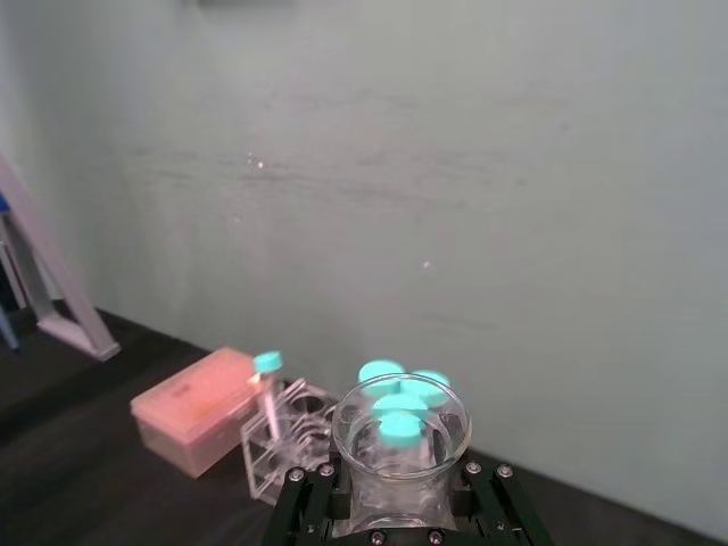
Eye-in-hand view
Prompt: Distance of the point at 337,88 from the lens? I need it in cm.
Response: 67.8 centimetres

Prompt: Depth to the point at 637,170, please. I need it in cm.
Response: 52.0 centimetres

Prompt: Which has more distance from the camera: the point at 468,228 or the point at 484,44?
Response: The point at 468,228

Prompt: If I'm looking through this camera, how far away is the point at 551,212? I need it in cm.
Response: 58.6 centimetres

